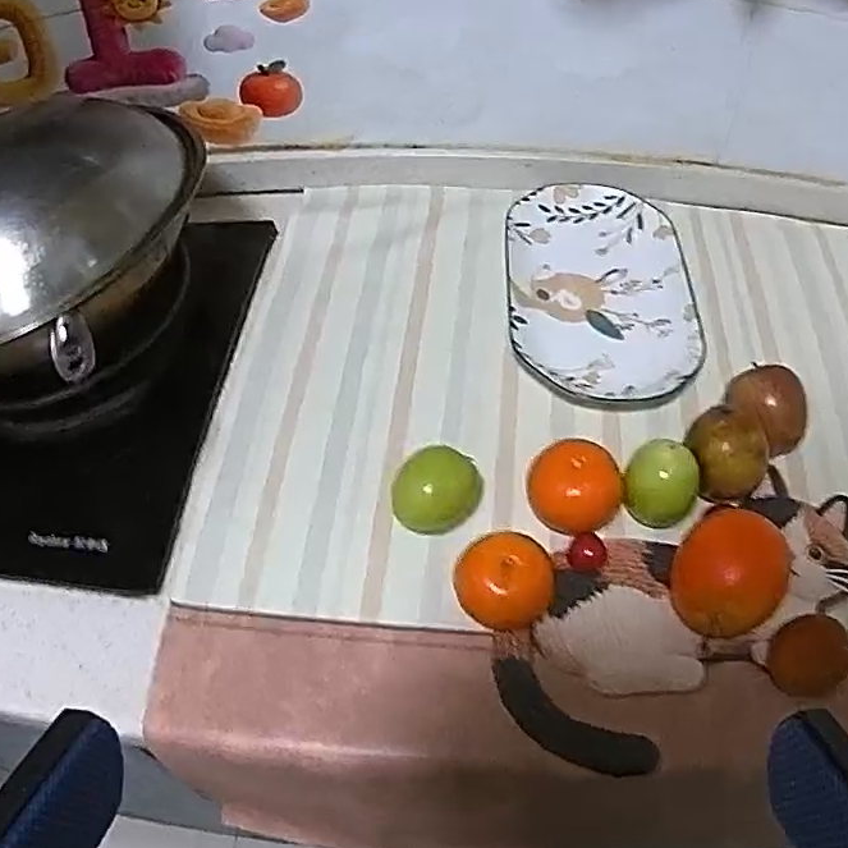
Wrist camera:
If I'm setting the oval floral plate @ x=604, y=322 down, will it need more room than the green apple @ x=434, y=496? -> yes
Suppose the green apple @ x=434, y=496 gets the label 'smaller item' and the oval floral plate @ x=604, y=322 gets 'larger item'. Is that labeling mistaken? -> no
